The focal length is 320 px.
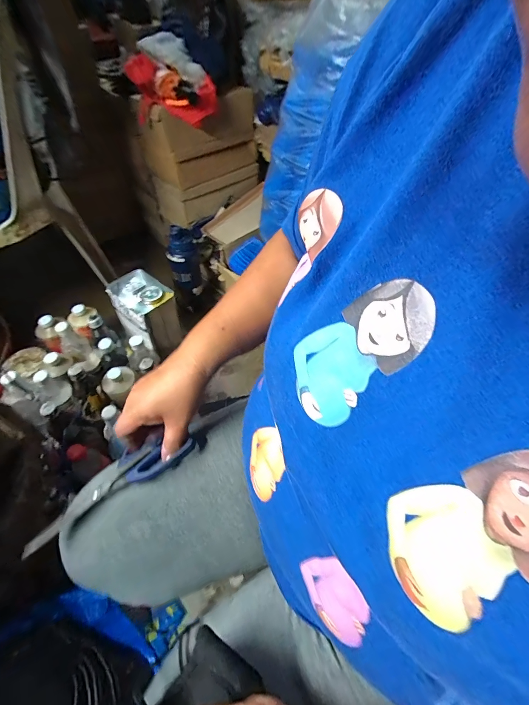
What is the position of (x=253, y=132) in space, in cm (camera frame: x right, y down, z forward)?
(-3.8, -73.5, 106.7)

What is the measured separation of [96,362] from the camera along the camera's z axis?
91.6 centimetres

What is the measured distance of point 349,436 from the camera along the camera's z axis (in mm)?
178

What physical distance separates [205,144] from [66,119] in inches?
14.63

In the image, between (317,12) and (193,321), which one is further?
(193,321)

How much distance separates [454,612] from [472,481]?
0.052 meters

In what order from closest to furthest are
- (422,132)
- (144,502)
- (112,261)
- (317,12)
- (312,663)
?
(422,132), (312,663), (144,502), (317,12), (112,261)

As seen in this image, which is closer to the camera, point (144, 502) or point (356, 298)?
point (356, 298)

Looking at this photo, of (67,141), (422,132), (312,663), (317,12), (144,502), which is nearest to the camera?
(422,132)

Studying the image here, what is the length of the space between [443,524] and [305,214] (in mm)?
183

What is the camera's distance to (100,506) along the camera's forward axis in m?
0.329

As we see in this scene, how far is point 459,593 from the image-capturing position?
12.9 cm

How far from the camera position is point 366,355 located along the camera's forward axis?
0.173 m

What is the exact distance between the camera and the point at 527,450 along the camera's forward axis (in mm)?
126

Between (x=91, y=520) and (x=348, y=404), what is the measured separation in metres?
0.299

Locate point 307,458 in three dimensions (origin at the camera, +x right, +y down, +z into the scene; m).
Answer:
(0.027, 0.065, 0.197)

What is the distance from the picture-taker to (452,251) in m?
0.145

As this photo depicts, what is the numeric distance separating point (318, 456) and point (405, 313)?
9.5 centimetres

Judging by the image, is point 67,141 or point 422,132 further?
point 67,141

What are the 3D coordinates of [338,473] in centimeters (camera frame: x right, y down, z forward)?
(4.2, 6.8, 18.0)

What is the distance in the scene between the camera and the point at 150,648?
557 mm

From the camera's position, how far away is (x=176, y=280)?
3.160 ft

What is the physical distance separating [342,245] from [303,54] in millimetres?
688
